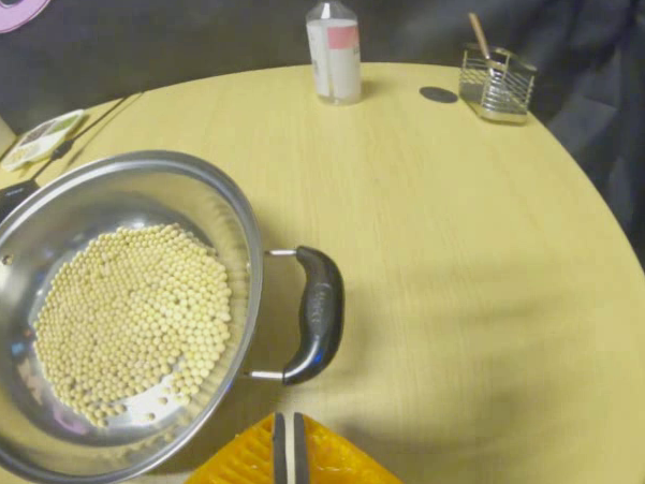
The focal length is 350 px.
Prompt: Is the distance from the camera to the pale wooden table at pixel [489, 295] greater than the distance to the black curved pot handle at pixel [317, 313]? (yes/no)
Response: Yes.

